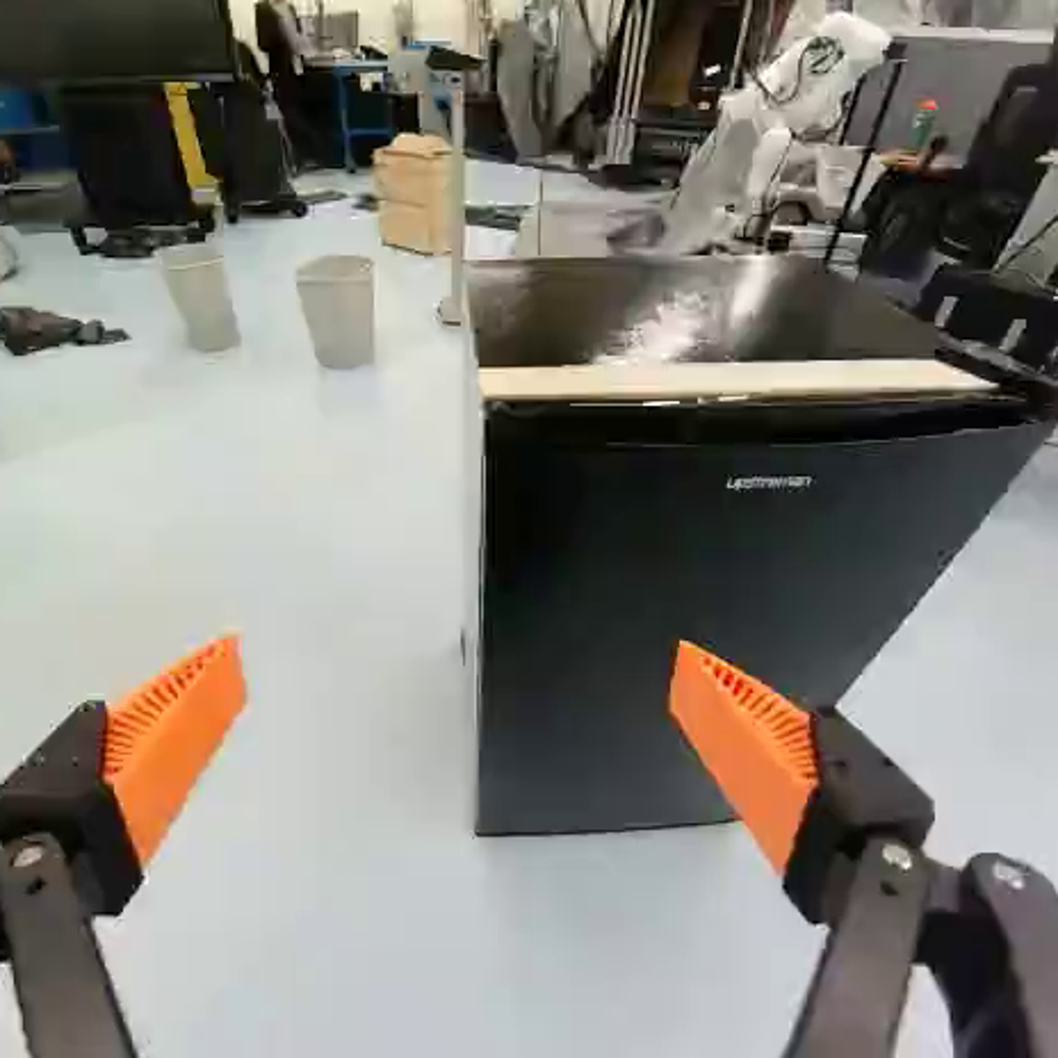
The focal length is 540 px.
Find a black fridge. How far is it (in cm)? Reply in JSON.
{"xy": [742, 628], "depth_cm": 56.5}
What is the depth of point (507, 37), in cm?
558.2
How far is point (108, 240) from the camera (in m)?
3.64
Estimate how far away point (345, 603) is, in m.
1.26
